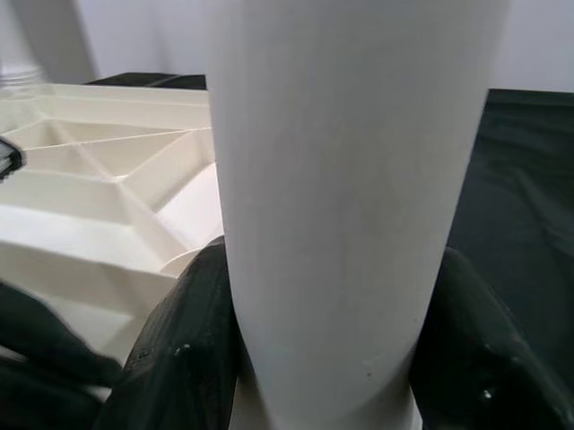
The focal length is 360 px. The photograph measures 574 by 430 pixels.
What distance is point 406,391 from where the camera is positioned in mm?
67

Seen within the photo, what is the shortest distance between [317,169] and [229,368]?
0.120 feet

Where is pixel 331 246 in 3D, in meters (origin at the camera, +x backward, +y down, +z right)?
(-0.050, 0.005, 0.006)

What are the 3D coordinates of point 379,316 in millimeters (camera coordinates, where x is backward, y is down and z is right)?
(-54, 16, 14)

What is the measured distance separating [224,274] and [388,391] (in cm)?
3.5

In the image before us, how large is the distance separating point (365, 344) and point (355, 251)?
0.052 ft

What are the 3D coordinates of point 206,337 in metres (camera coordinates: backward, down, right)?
(-0.055, 0.019, -0.012)

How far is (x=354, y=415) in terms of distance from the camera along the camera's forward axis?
6.3 cm

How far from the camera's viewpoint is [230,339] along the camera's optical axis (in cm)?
6.1

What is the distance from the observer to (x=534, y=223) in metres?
0.31

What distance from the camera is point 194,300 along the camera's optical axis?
6.1 cm

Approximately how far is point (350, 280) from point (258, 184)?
0.02 metres

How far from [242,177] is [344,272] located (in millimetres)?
20

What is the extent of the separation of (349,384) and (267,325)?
0.65 inches

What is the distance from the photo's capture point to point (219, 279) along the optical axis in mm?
64

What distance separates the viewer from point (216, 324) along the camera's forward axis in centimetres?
5.7

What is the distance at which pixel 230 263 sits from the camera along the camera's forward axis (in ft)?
0.20

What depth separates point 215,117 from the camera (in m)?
0.06
